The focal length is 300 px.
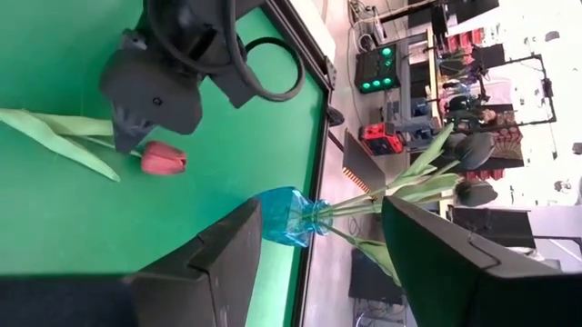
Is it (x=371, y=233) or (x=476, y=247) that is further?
(x=371, y=233)

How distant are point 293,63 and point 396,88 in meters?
3.394

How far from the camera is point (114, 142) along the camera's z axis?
0.267m

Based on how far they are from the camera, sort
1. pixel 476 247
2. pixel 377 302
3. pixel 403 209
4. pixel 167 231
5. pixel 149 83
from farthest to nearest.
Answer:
pixel 377 302 > pixel 167 231 > pixel 149 83 > pixel 403 209 > pixel 476 247

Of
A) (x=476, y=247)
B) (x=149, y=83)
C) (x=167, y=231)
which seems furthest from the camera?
(x=167, y=231)

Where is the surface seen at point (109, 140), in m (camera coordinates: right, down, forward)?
(-0.177, -0.020, 0.289)

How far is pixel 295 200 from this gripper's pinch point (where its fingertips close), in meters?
0.281

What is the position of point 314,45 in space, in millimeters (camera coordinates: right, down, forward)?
(56, -265, 679)

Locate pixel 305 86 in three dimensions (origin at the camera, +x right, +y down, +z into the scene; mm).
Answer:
(33, -163, 647)

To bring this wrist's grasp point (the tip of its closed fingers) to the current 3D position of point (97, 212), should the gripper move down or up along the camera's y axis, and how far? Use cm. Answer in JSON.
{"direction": "down", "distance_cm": 2.9}

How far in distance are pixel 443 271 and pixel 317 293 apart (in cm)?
237.7

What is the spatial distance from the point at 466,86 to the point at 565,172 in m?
1.504

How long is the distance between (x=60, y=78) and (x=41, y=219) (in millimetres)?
122

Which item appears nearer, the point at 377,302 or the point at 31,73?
the point at 31,73

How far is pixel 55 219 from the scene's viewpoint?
0.246 m

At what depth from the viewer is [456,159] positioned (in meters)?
0.355

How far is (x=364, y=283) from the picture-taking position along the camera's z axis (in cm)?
278.4

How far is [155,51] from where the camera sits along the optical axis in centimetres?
23.4

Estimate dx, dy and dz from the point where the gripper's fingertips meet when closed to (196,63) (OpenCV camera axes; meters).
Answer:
(-0.086, -0.098, 0.129)

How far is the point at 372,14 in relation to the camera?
4212 mm

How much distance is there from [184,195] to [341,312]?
102.07 inches

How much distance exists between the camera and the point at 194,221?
367 mm

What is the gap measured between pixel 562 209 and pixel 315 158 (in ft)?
13.462

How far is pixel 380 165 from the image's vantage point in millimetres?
4052

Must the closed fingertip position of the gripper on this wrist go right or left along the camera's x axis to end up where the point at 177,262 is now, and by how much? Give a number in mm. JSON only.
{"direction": "left", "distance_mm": 34}

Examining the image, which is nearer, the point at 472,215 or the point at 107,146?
the point at 107,146

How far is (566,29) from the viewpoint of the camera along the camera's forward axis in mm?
3622
